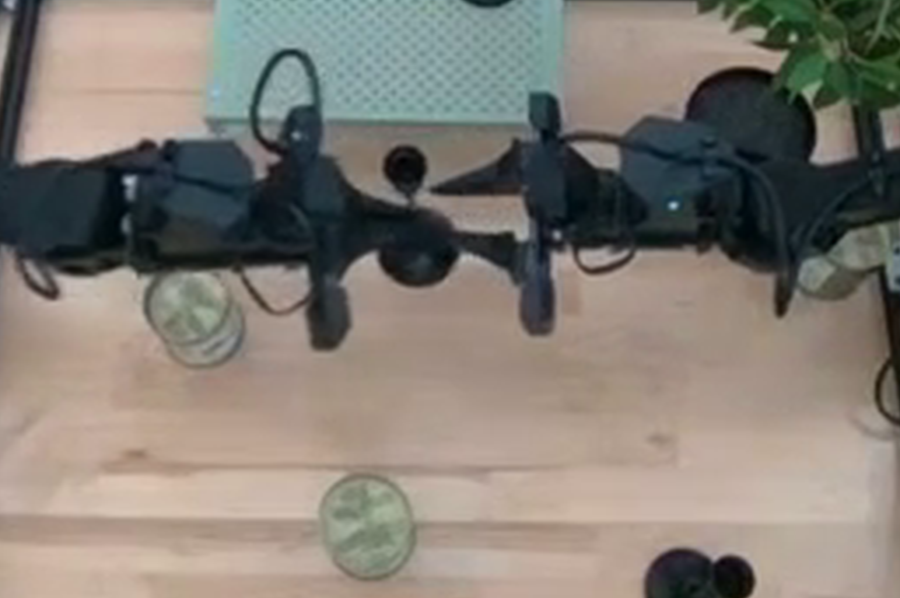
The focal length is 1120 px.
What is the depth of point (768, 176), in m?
0.801
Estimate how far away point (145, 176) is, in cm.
70.4
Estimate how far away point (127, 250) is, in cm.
73.5
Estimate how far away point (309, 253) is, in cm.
81.0
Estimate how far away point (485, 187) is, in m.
0.873
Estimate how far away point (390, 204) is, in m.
0.847
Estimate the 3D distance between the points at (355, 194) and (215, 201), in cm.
14.8
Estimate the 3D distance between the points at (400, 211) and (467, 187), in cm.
5.8
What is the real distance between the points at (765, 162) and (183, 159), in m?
0.411
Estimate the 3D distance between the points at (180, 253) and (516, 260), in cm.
24.4
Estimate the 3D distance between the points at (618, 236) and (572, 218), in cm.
6.7
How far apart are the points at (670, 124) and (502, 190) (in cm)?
17.1
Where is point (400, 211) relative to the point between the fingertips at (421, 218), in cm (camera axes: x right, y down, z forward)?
-1.6, -0.6, -1.3
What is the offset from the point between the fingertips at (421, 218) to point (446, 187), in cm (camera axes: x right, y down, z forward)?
1.9, -2.4, 0.5
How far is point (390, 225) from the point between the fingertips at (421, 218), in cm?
3.3
